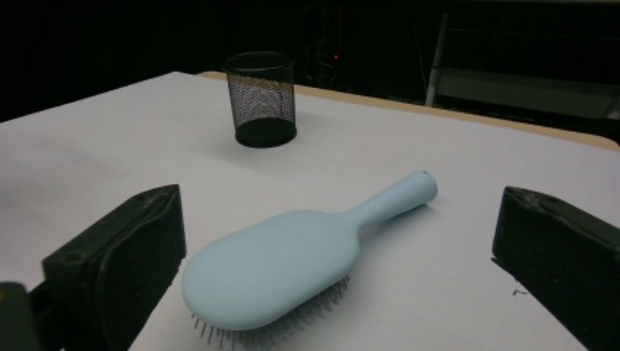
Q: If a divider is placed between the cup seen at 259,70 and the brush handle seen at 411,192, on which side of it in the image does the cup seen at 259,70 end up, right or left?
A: left
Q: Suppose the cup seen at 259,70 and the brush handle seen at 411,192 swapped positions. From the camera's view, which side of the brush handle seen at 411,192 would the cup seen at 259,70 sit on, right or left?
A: right
